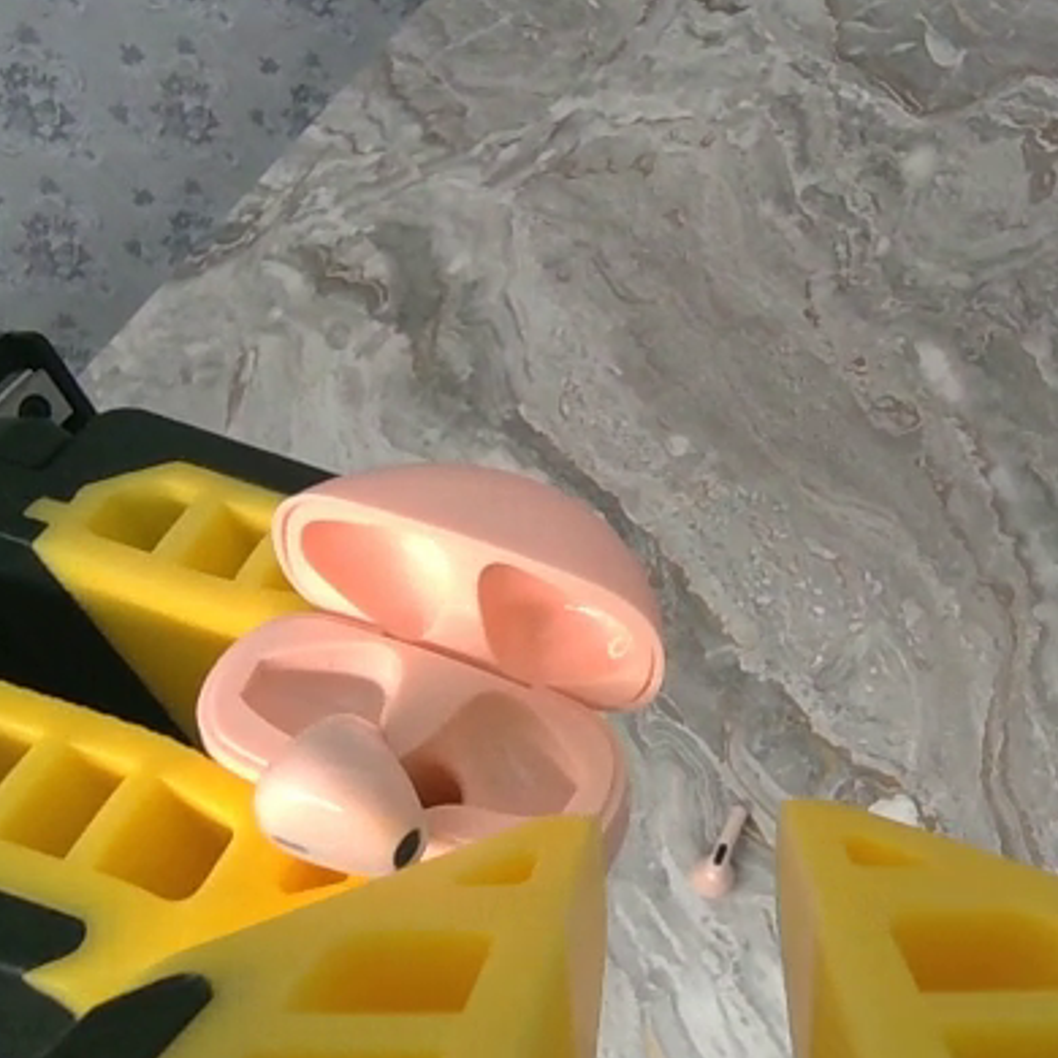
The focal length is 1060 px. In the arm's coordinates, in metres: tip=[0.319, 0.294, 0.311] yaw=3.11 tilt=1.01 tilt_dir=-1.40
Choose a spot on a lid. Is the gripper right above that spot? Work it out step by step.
Lid: pixel (489, 568)
Spot straight below the gripper: (982, 1011)
Gap right in the picture ≈ -0.021 m
Gap up in the picture ≈ 0.030 m
Picture right, in the arm's axes = (cos(yaw), sin(yaw)) = (cos(3.11), sin(3.11)) = (-1.000, 0.032)
Picture up, in the arm's axes = (-sin(yaw), cos(yaw)) = (-0.032, -1.000)
Move = gap right × picture right + gap up × picture up = -0.021 × (-1.000, 0.032) + 0.030 × (-0.032, -1.000) = (0.020, -0.031) m
Goal = tip + move = (0.319, 0.294) + (0.020, -0.031) = (0.339, 0.263) m
Length of the move = √(0.020² + (-0.031)²) = 0.037 m
Lined up (within 0.02 m)? 0.037 ≥ 0.02, so no
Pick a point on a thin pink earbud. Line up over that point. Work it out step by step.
Thin pink earbud: pixel (712, 880)
Spot straight below the gripper: (982, 1011)
Gap right in the picture ≈ -0.087 m
Gap up in the picture ≈ 0.045 m
Picture right, in the arm's axes = (cos(yaw), sin(yaw)) = (cos(3.11), sin(3.11)) = (-1.000, 0.032)
Picture up, in the arm's axes = (-sin(yaw), cos(yaw)) = (-0.032, -1.000)
Move = gap right × picture right + gap up × picture up = -0.087 × (-1.000, 0.032) + 0.045 × (-0.032, -1.000) = (0.086, -0.048) m
Goal = tip + move = (0.319, 0.294) + (0.086, -0.048) = (0.405, 0.246) m
Length of the move = √(0.086² + (-0.048)²) = 0.098 m
Lined up before the move (within 0.02 m)? 0.098 ≥ 0.02, so no
